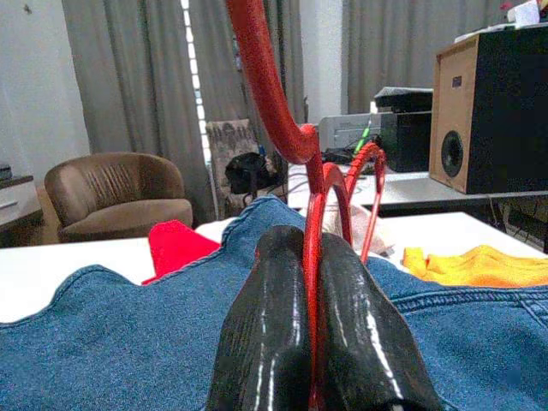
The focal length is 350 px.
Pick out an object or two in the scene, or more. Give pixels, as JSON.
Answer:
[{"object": "brown armchair", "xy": [116, 192]}, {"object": "wood-sided speaker", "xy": [488, 103]}]

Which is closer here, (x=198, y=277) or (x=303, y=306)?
(x=303, y=306)

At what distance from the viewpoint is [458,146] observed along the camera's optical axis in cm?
82.6

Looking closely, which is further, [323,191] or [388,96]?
[388,96]

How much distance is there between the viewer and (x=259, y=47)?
0.06 meters

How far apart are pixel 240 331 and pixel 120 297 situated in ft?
0.50

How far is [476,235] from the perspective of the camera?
559 mm

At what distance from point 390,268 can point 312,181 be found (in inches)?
7.50

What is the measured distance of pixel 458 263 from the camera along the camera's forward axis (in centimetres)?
43.7

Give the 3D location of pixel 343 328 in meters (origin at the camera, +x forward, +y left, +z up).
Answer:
(0.062, -0.012, -0.022)

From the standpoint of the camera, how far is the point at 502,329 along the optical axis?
0.19 meters

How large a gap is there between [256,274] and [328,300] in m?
0.02

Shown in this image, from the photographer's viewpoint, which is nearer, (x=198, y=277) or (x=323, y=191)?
(x=323, y=191)

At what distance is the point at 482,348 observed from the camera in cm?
18.0

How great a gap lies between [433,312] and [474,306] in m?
0.03

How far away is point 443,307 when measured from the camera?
203mm

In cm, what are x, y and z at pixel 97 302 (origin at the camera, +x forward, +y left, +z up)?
(18.8, 9.6, -5.3)

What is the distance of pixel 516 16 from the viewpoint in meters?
0.75
